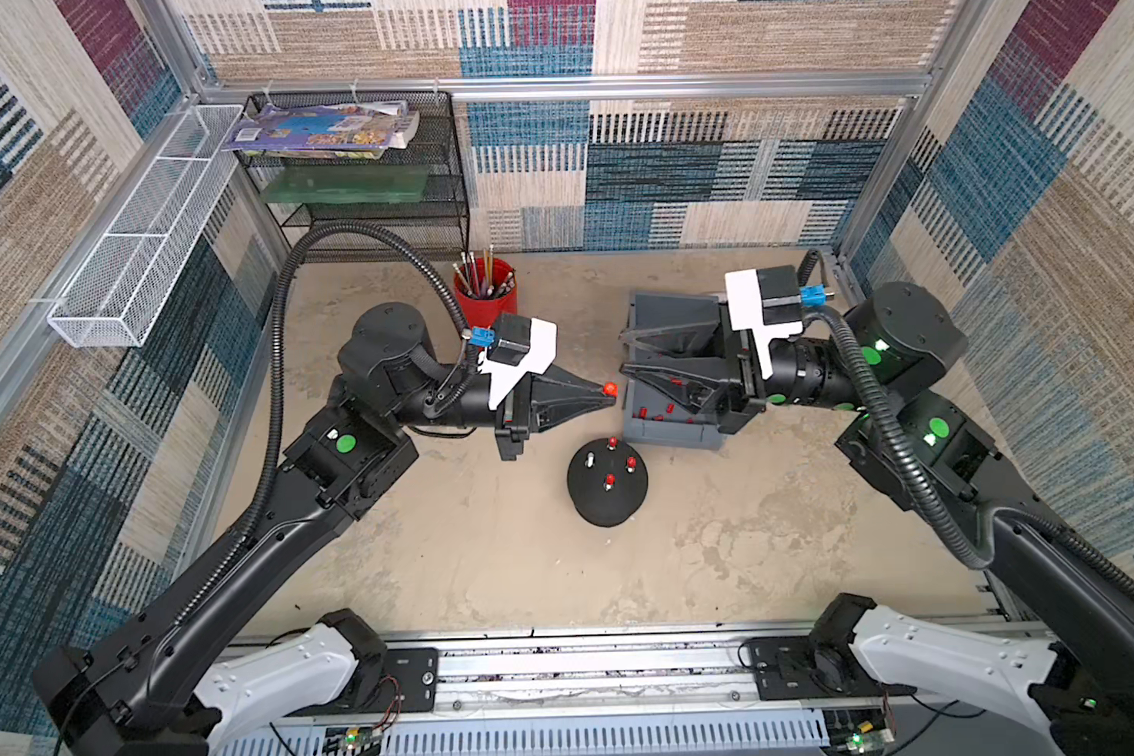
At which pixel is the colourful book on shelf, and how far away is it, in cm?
(355, 129), 83.6 cm
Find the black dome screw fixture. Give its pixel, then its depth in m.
(608, 478), 0.784 m
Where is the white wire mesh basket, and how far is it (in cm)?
(113, 296), 71.3 cm
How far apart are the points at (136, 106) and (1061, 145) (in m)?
1.244
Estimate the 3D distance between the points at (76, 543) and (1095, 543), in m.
1.240
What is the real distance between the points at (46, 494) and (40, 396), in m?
0.111
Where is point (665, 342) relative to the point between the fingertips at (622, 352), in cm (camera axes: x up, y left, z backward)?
0.7, -3.9, -2.5
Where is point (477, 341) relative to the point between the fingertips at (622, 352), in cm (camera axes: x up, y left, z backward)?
1.1, 11.4, 3.6
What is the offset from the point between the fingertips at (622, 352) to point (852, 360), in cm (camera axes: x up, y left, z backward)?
0.8, -9.9, 16.6
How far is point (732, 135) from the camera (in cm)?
106.5
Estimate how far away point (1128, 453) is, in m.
0.668
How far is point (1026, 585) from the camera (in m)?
0.419
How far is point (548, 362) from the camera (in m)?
0.443
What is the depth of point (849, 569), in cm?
83.7
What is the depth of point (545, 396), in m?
0.492
